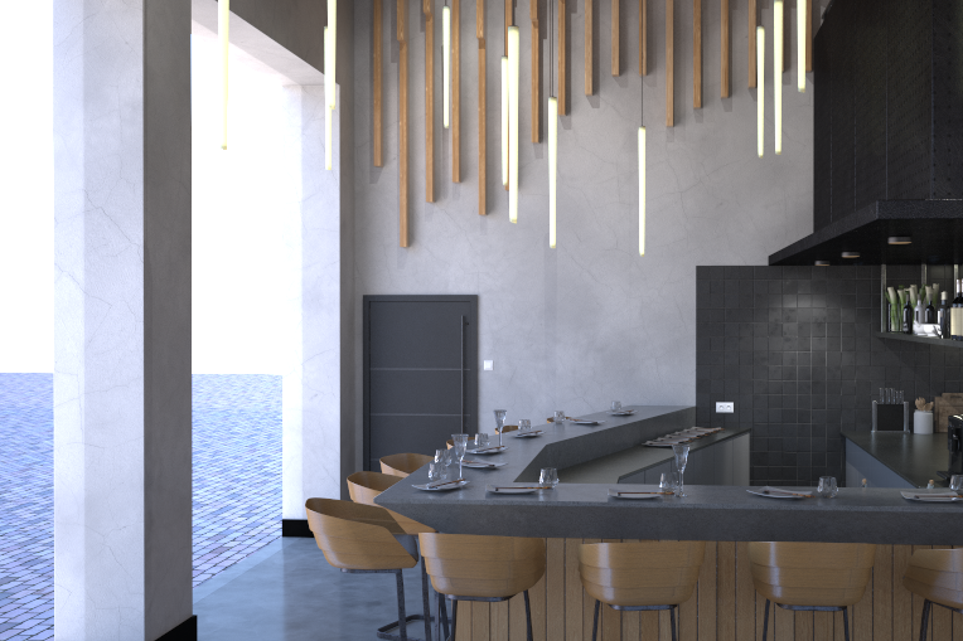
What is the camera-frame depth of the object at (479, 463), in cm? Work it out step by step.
Edge pixels: (461, 461), (504, 465)
True size across the line of sight ≈ 23.3 cm
Apparent size = √((504 − 461)² + (465 − 461)²) = 43 px
Focal length ≈ 1120 px
Distance = focal length × true size / apparent size = 1120 × 23.3 / 43 = 606.9 cm
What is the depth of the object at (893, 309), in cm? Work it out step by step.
Edge pixels: (893, 287), (897, 332)
True size across the line of sight ≈ 36.7 cm
Apparent size = √((897 − 893)² + (332 − 287)²) = 45 px
Distance = focal length × true size / apparent size = 1120 × 36.7 / 45 = 913.4 cm
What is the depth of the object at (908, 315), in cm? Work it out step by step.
Edge pixels: (908, 291), (908, 334)
True size across the line of sight ≈ 32.5 cm
Apparent size = 334 − 291 = 43 px
Distance = focal length × true size / apparent size = 1120 × 32.5 / 43 = 846.5 cm
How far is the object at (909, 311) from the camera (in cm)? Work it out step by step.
Edge pixels: (909, 289), (908, 333)
True size across the line of sight ≈ 34.9 cm
Apparent size = √((909 − 908)² + (333 − 289)²) = 44 px
Distance = focal length × true size / apparent size = 1120 × 34.9 / 44 = 888.4 cm
